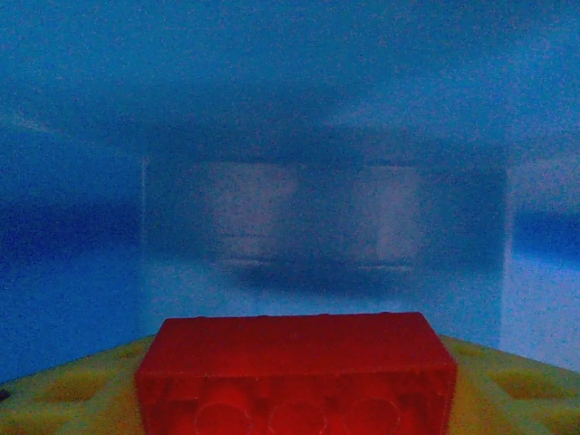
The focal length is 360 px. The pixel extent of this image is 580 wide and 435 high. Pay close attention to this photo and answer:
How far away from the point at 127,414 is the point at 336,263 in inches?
3.07

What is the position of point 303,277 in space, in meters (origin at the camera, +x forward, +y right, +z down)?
(0.125, 0.004, 0.020)

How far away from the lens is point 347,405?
6.7 cm

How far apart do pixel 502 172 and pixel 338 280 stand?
66 millimetres

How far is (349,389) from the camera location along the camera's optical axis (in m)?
0.068

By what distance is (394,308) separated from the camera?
0.124m

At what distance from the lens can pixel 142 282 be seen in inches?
5.05

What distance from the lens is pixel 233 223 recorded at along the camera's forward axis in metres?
0.126

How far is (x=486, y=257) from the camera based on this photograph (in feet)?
0.396

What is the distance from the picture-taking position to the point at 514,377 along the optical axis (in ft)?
0.231

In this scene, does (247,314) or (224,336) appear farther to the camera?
(247,314)

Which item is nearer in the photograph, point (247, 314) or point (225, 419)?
point (225, 419)

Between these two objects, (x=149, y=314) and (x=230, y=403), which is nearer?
(x=230, y=403)

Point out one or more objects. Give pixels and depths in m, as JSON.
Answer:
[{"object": "red lego", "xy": [296, 367], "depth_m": 0.069}]

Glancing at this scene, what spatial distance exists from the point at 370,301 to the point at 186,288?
6.6 centimetres

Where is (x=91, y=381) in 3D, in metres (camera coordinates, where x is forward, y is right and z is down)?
(0.070, -0.040, 0.032)

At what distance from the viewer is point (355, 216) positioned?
12.3 centimetres

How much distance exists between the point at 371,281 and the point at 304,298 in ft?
0.079
